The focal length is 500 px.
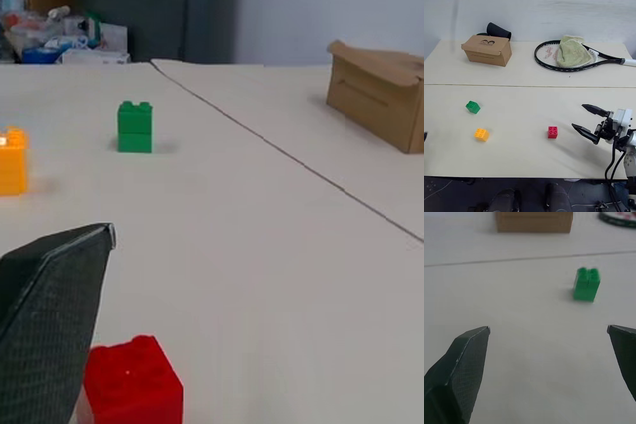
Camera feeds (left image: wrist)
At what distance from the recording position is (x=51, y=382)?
0.073 m

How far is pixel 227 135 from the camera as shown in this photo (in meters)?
0.517

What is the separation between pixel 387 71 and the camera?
536 millimetres

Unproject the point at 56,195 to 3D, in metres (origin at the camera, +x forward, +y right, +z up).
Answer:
(0.366, -0.109, 0.012)

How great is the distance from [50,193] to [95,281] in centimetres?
29.0

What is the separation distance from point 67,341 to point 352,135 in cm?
52.6

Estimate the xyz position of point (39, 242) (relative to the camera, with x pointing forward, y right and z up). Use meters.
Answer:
(0.084, -0.028, -0.005)

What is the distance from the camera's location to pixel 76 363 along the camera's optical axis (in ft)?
0.271

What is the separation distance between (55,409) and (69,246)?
2.4cm

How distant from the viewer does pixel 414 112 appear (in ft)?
1.705

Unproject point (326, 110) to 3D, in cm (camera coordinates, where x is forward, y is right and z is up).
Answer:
(64.9, 15.1, 13.4)

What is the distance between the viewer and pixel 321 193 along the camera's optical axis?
0.412 metres

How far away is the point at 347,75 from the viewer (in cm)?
62.3

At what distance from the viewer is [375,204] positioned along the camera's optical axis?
40.7 centimetres

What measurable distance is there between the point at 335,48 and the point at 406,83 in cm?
13.8

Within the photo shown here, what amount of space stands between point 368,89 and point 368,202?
233 mm

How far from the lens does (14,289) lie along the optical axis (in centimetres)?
6.9
